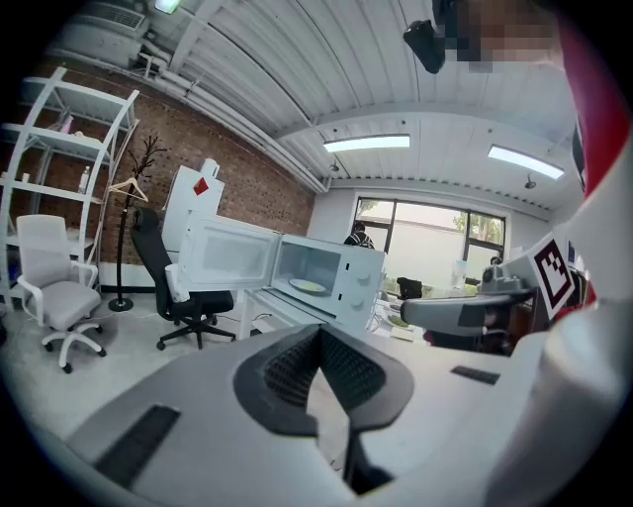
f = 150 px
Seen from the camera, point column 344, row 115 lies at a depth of 1.48 meters.
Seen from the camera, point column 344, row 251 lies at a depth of 0.46 meters.
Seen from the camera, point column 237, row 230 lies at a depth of 0.45 meters.
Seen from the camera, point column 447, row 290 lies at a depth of 2.30 meters.
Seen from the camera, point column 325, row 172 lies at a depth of 3.26 meters.
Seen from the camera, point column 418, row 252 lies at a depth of 2.66 meters.
